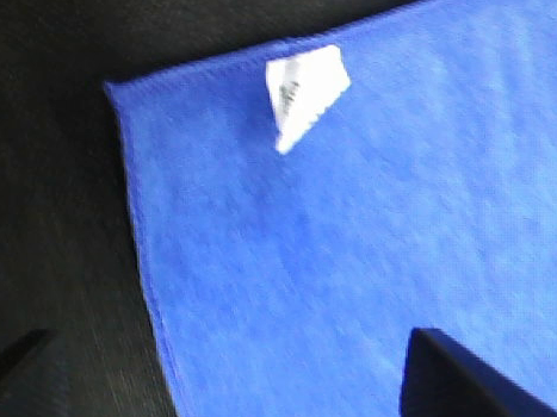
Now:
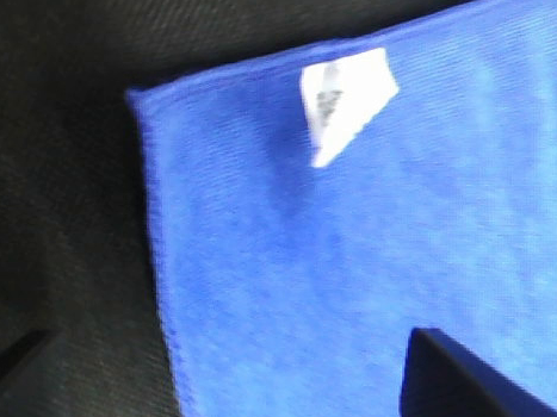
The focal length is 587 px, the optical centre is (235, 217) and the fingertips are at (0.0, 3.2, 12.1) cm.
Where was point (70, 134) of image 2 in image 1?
[61, 125]
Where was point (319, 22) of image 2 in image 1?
[280, 22]
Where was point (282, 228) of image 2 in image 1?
[253, 208]
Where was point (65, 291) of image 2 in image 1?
[58, 265]
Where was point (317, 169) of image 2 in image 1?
[283, 155]
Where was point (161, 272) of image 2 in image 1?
[143, 248]
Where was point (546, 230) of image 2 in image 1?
[505, 212]
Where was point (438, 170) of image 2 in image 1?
[396, 156]
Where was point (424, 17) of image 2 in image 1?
[373, 16]
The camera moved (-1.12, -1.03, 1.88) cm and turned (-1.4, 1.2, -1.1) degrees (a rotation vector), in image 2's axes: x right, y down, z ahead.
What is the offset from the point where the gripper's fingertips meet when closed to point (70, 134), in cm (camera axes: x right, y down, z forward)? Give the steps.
In image 1: (61, 125)
Lens distortion: small
With the camera's turn undone = (61, 125) rotated by (1.4, -1.2, 1.1) degrees = (49, 106)
Shift in y = 106 − 134 = -28 px
Pixels from centre = 106 − 217 = -111 px
Depth = (focal length × move down − pixels from centre × move ahead) ÷ shift = (587 × (-1.03) − (-111) × 1.88) ÷ (-28) = (-604.61 − (-208.68)) ÷ (-28) = -395.93 ÷ (-28) = 14.1 cm
Right of the camera = (x − centre x) × depth ÷ focal length = (70 − 235) × 14.1 ÷ 587 = -4.0 cm
Down from the camera = (y − centre y) × depth ÷ focal length = (134 − 217) × 14.1 ÷ 587 = -2.0 cm
Offset = (right, down, depth) − fingertips = (-4.0, -2.0, 14.1) − (0.0, 3.2, 12.1) = (-4.0, -5.2, 2.0) cm
If I closed now, would that point be between the fingertips? no
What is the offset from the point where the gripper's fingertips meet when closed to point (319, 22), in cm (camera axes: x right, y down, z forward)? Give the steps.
In image 1: (280, 22)
Lens distortion: small
With the camera's turn undone = (280, 22) rotated by (1.4, -1.2, 1.1) degrees = (272, 7)
Shift in x = 272 − 319 = -47 px
Pixels from centre = 272 − 235 = 37 px
Depth = (focal length × move right − pixels from centre × move ahead) ÷ shift = (587 × (-1.12) − 37 × 1.88) ÷ (-47) = (-657.44 − 69.56) ÷ (-47) = -727 ÷ (-47) = 15.5 cm
Right of the camera = (x − centre x) × depth ÷ focal length = (319 − 235) × 15.5 ÷ 587 = 2.2 cm
Down from the camera = (y − centre y) × depth ÷ focal length = (22 − 217) × 15.5 ÷ 587 = -5.1 cm
Offset = (right, down, depth) − fingertips = (2.2, -5.1, 15.5) − (0.0, 3.2, 12.1) = (2.2, -8.3, 3.4) cm
If I closed now, would that point be between the fingertips? no
